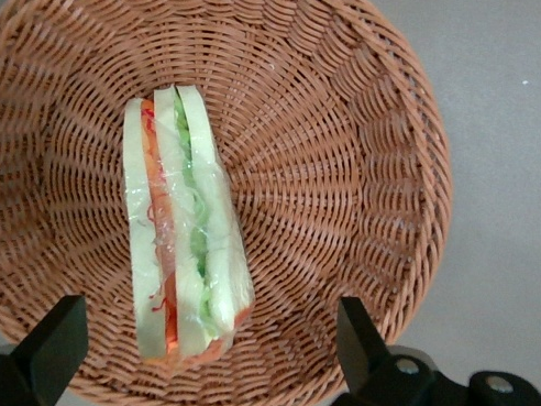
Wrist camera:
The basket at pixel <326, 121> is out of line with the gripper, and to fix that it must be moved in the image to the left.
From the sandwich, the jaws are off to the right as seen in the photo.
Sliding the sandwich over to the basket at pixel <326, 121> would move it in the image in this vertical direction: up.
